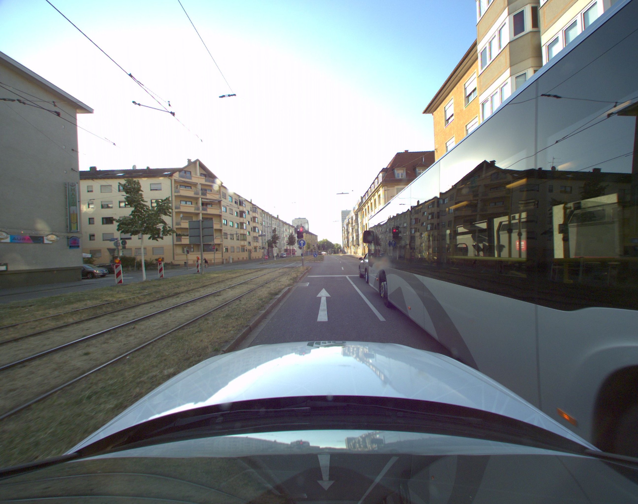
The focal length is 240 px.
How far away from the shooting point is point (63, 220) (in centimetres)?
1899

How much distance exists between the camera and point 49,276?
17911 mm

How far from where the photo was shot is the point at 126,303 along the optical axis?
27.6 feet

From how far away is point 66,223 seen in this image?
19.2m

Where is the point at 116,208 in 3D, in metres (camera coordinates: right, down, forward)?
(-35.92, -7.28, 41.36)

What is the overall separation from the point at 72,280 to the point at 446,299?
27722mm

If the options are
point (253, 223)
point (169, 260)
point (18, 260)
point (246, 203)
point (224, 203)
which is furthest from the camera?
point (253, 223)

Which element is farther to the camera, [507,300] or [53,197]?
[53,197]

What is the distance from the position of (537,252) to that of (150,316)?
25.0ft

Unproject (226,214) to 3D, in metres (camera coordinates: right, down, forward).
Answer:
(-20.41, -7.46, 50.43)

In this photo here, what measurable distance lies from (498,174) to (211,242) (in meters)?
19.2

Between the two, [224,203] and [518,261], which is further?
[224,203]

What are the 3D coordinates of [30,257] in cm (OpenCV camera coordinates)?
(-2058, 44, 1678)

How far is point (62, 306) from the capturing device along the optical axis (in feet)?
25.8

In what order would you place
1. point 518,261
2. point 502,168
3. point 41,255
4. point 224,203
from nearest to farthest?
point 502,168 < point 518,261 < point 41,255 < point 224,203

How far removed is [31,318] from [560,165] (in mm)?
12098

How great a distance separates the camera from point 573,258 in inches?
70.9

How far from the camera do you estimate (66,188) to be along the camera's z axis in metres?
19.3

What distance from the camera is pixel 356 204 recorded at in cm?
6725

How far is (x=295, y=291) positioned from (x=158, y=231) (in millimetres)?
10145

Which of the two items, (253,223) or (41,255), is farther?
(253,223)

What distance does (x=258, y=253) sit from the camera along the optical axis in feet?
232

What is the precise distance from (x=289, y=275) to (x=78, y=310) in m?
9.73
